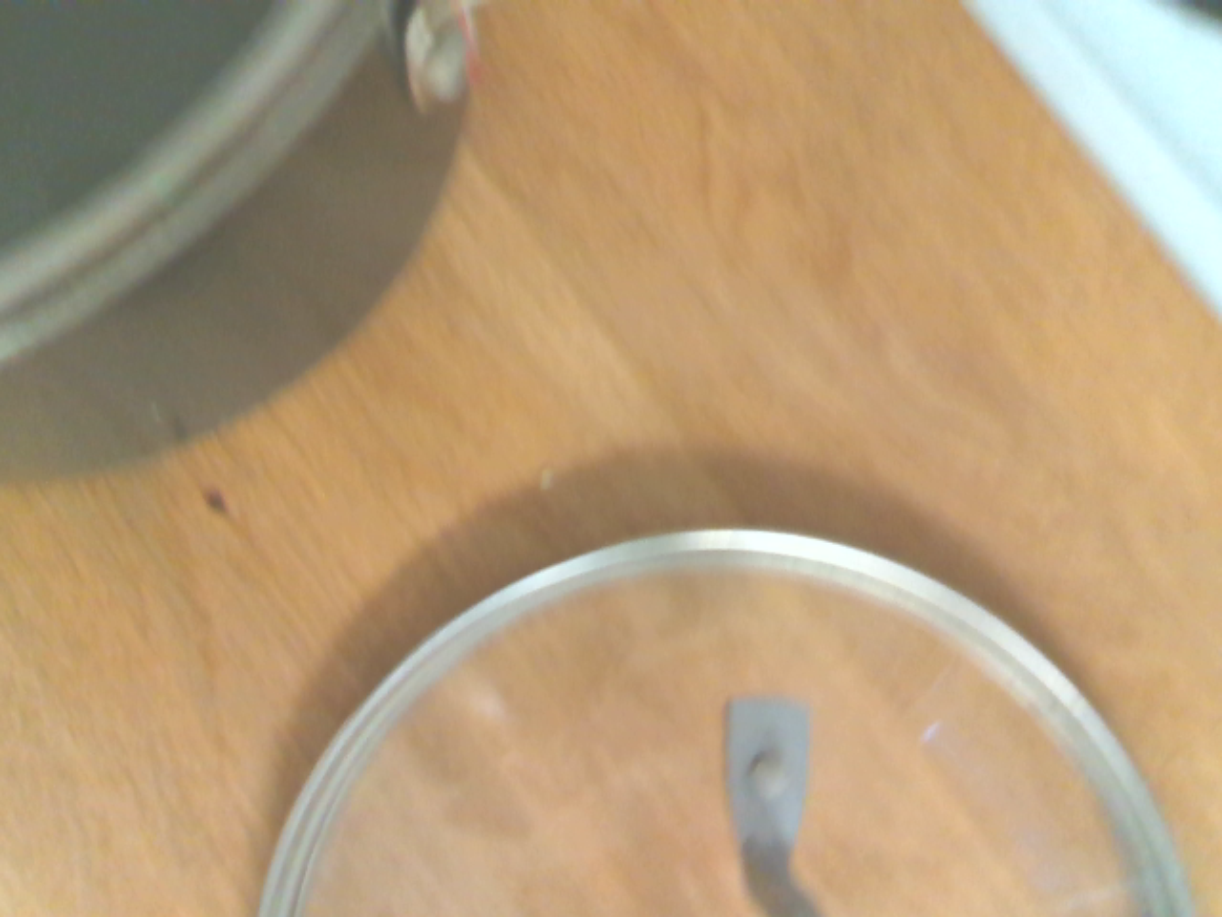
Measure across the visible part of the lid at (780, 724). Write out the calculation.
Real size ≈ 13.3 cm
Edges: (350, 724), (1102, 724)
Size in the image = 1102 - 350 = 752 px
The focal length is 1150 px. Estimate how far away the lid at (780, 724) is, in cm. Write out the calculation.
Depth = focal length * real size / size in the image = 1150 * 13.3 / 752 = 20.3 cm
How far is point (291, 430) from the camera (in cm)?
21.5
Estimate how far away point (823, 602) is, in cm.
21.5
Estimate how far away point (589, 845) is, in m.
0.208
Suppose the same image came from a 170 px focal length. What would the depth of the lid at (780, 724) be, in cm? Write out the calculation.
Depth = focal length * real size / size in the image = 170 * 13.3 / 752 = 3.0 cm
